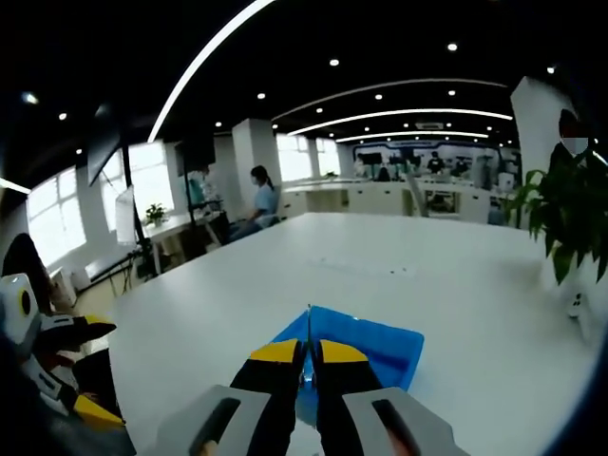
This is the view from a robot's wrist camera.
The spot at 196,259 is at a depth of 0.71 m.
The spot at 176,117 is at a depth of 2.54 m.
The spot at 325,175 is at a depth of 5.34 m.
The spot at 412,119 is at a depth of 3.88 m.
The spot at 161,330 is at a depth of 0.32 m.
The spot at 391,331 is at a depth of 0.22 m.
A straight line from the spot at 391,331 to the spot at 176,117 would be 4.14 m long.
Relative to the camera, the spot at 178,189 sits at a depth of 3.46 m.
